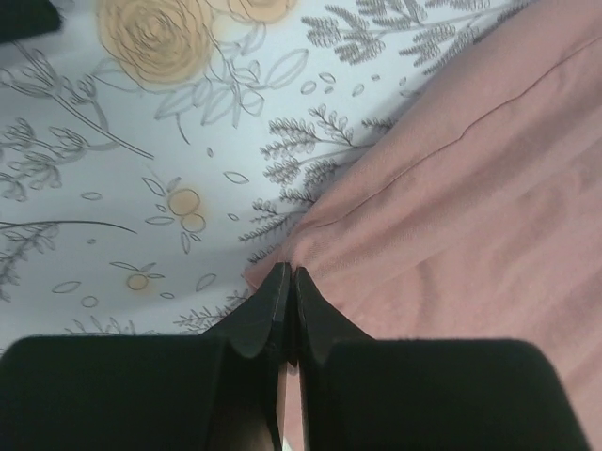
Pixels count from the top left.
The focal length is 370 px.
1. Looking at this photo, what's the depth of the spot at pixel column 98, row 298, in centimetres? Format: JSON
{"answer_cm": 16.1}
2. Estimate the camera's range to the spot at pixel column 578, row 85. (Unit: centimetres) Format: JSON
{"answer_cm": 17.2}
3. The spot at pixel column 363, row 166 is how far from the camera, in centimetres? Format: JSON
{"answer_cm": 15.8}
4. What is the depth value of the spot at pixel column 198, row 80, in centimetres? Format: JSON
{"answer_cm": 13.9}
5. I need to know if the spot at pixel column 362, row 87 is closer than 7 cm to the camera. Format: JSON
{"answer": false}
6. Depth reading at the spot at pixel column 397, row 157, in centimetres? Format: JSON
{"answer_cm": 16.0}
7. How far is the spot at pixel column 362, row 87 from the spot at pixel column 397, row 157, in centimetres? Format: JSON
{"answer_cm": 3.3}
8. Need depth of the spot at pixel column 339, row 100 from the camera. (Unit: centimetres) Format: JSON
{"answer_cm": 15.3}
